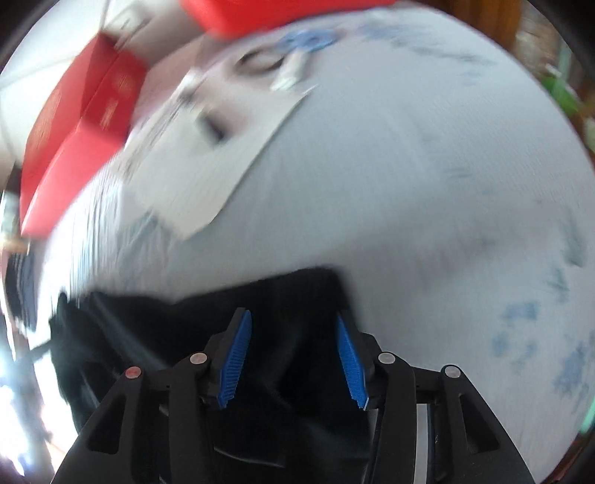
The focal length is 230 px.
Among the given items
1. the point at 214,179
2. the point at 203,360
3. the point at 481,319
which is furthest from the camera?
the point at 214,179

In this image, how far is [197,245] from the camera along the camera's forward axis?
0.147 metres

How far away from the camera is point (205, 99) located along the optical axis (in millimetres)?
180

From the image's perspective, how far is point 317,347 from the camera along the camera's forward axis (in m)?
0.119

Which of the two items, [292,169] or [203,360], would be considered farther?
[292,169]

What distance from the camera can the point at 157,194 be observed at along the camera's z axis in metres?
0.168

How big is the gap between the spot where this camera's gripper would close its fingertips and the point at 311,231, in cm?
5.0

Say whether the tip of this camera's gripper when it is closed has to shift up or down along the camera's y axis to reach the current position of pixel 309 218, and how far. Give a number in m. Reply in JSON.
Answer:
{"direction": "up", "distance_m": 0.056}

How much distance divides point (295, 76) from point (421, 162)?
132mm

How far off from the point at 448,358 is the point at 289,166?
15.9 centimetres

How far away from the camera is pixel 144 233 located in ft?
0.540

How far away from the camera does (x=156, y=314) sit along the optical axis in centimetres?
14.2

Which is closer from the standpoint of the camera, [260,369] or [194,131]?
[260,369]

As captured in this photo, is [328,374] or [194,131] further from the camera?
[194,131]

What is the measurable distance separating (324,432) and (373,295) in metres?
0.089

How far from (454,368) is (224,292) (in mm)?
131

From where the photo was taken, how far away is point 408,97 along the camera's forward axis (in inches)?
5.27

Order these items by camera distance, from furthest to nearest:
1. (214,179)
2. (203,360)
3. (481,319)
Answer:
(214,179), (481,319), (203,360)

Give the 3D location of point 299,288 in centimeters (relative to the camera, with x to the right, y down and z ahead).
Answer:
(0.3, 2.1, 12.7)

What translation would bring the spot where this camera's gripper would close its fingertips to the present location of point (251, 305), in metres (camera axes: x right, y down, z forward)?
(-0.027, -0.005, 0.003)

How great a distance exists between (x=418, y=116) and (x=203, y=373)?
201 mm

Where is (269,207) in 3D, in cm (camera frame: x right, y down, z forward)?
(-1.6, -2.8, 14.1)

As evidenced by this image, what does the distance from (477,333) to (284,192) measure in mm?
153

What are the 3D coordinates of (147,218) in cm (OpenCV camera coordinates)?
(-12.8, -2.9, 16.6)

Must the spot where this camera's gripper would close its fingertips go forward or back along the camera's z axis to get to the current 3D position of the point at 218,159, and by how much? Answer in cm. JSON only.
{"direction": "forward", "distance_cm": 2.7}

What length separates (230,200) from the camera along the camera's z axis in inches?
5.82

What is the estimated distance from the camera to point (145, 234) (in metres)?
0.164
